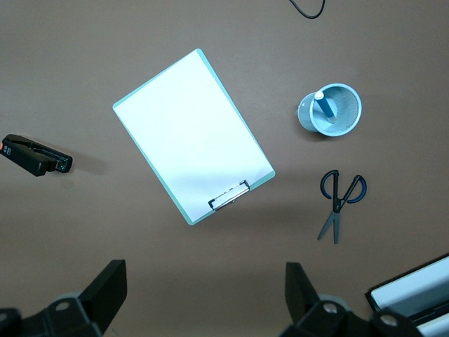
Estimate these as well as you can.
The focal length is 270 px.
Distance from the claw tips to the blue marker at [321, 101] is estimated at 39.0 cm.
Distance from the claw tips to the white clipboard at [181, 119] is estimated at 44.7 cm.
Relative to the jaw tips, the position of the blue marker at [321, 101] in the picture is higher.
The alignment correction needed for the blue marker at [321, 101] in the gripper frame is 17.8 cm to the right and 14.1 cm up.
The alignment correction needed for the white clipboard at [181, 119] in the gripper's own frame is 7.9 cm to the left and 11.8 cm up.
